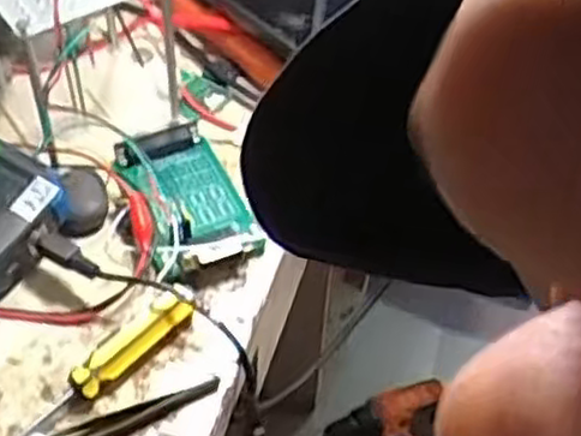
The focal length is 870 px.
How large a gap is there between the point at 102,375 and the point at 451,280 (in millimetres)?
269

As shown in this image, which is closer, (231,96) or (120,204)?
(120,204)

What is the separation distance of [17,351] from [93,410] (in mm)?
53

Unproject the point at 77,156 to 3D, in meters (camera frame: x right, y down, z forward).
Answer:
(-0.122, -0.035, 0.488)

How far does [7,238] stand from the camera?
43.9 centimetres

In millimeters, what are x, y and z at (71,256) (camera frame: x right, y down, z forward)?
(-112, 20, 439)

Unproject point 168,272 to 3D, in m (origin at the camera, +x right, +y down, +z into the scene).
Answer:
(-0.064, 0.028, 0.455)

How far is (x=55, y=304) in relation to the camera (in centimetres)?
44.6

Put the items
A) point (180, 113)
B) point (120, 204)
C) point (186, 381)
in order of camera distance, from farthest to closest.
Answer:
point (180, 113) → point (120, 204) → point (186, 381)

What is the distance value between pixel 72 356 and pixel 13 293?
1.93 inches

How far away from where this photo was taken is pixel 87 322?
0.439m

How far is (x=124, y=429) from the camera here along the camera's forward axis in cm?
40.3

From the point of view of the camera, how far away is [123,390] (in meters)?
0.415

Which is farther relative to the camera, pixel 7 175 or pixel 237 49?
pixel 237 49

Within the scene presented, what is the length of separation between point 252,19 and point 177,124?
0.078 m

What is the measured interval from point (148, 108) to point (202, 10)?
0.073 m

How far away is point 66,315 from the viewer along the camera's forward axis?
438mm

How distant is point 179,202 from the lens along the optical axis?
477 millimetres

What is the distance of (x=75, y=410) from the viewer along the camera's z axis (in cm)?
40.6

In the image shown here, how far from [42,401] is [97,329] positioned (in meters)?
0.046

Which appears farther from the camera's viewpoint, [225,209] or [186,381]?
[225,209]

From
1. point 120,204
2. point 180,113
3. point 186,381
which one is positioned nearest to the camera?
point 186,381

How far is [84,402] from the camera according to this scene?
0.408 m
